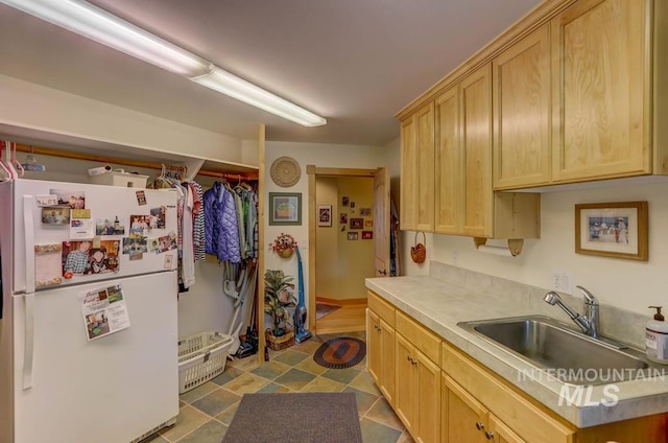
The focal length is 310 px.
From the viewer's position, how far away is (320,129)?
3350 millimetres

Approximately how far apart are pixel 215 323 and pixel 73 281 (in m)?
1.91

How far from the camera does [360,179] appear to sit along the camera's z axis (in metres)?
5.57

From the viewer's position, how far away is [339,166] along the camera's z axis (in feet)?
13.4

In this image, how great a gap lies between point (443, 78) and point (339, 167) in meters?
2.07

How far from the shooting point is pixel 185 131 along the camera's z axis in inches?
123

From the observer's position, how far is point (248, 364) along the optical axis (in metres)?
3.18

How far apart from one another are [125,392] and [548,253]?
2.72m

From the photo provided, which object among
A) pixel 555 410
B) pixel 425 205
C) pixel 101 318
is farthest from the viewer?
pixel 425 205

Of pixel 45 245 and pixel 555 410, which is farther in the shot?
pixel 45 245

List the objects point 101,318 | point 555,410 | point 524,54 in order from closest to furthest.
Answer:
point 555,410 < point 524,54 < point 101,318

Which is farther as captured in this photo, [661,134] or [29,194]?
[29,194]

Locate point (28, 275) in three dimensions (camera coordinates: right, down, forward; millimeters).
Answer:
(-1540, 271, 1552)

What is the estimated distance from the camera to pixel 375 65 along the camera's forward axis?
1.97 metres

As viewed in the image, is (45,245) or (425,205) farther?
(425,205)

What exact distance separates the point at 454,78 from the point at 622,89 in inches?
41.5

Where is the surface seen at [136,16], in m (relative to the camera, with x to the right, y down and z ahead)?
(-0.95, -0.98, 1.47)

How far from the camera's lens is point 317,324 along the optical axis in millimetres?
4320

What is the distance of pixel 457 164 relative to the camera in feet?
6.81

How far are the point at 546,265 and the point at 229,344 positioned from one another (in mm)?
2735

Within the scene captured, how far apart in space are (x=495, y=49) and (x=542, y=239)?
112cm

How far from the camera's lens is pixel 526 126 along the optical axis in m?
1.54

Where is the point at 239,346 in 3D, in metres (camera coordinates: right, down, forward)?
(-1.06, 1.40, 3.45)
